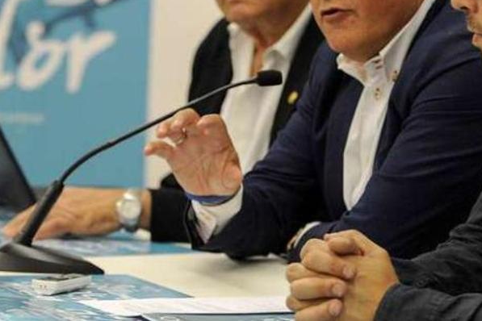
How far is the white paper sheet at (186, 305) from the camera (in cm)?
214.5
